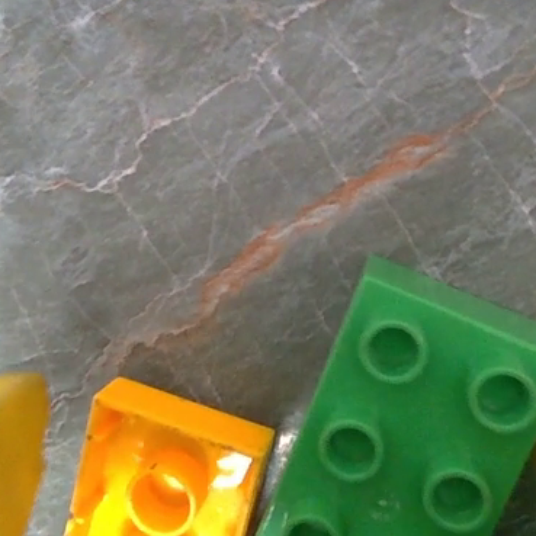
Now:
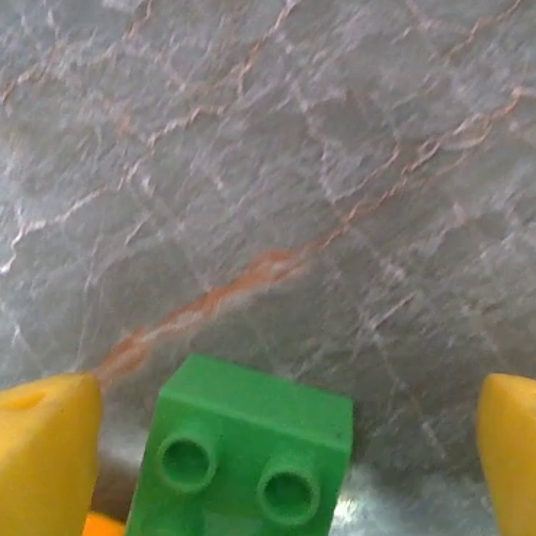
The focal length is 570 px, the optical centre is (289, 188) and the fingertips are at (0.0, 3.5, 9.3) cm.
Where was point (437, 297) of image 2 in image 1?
out of view
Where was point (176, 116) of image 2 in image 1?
[306, 0]
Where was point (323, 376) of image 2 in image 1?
[472, 267]
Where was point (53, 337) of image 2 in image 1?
[181, 239]
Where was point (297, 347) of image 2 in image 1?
[442, 237]
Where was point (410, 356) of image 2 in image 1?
out of view
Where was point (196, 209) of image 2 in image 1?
[330, 96]
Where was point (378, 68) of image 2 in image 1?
out of view
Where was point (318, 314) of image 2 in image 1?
[466, 199]
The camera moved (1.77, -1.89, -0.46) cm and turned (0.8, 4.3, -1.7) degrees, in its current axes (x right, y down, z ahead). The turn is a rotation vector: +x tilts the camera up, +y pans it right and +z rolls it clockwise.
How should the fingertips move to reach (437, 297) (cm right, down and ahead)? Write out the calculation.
In image 1: out of view, so can't triangulate
Depth ≈ 10.2 cm
Right of the camera = (x − centre x) × depth ÷ focal length = (437 − 289) × 10.2 ÷ 570 = 2.6 cm
Down from the camera = (y − centre y) × depth ÷ focal length = (297 − 188) × 10.2 ÷ 570 = 2.0 cm
Offset = (right, down, depth) − fingertips = (2.6, 2.0, 10.2) − (0.0, 3.5, 9.3) = (2.6, -1.5, 0.9) cm
Would the fingertips close on that exact spot? maybe
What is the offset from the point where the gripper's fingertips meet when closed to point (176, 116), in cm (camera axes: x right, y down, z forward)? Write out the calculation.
In image 1: (306, 0)
Lens distortion: small
Without the rotation = (306, 0) rotated by (-0.8, -4.3, 1.7) degrees = (269, 9)
Shift in y = 9 − 116 = -107 px
Pixels from centre = 9 − 188 = -179 px
Depth = (focal length × move down − pixels from centre × move ahead) ÷ shift = (570 × (-1.89) − (-179) × (-0.46)) ÷ (-107) = (-1077.3 − 82.34) ÷ (-107) = -1159.64 ÷ (-107) = 10.8 cm
Right of the camera = (x − centre x) × depth ÷ focal length = (176 − 289) × 10.8 ÷ 570 = -2.1 cm
Down from the camera = (y − centre y) × depth ÷ focal length = (116 − 188) × 10.8 ÷ 570 = -1.4 cm
Offset = (right, down, depth) − fingertips = (-2.1, -1.4, 10.8) − (0.0, 3.5, 9.3) = (-2.1, -4.9, 1.5) cm
Would the fingertips close on that exact spot? no
